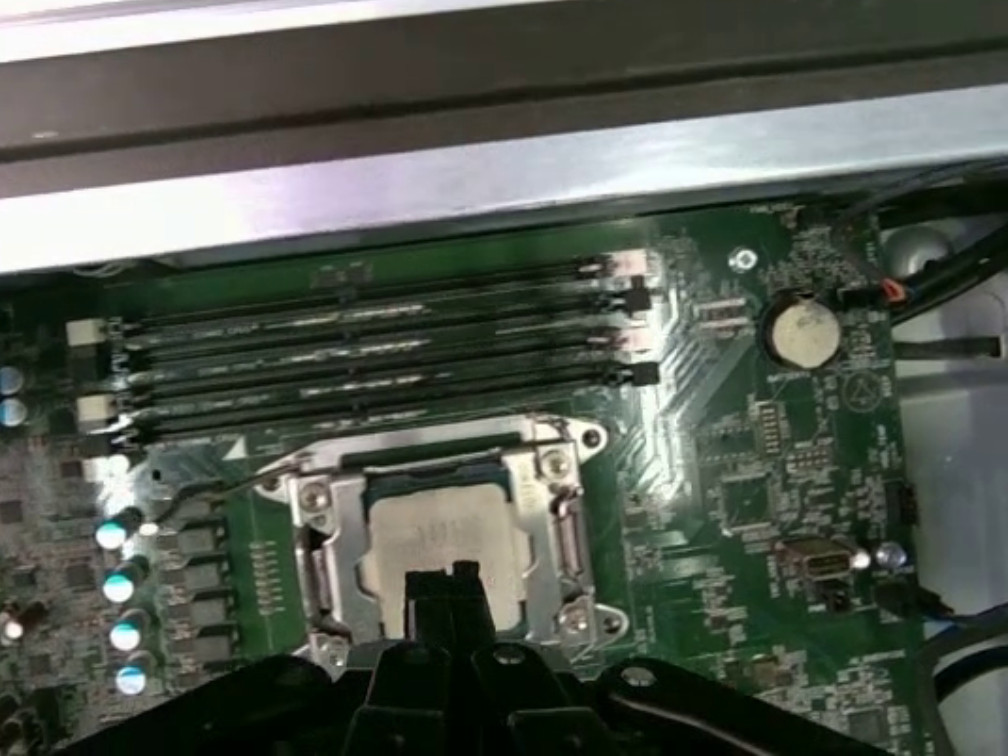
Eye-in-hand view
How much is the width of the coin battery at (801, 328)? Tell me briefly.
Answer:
I'd say 23 mm.
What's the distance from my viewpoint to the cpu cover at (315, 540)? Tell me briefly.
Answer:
It's about 215 mm away.
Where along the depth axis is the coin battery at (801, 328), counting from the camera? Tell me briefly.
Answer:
Its depth is about 217 mm.
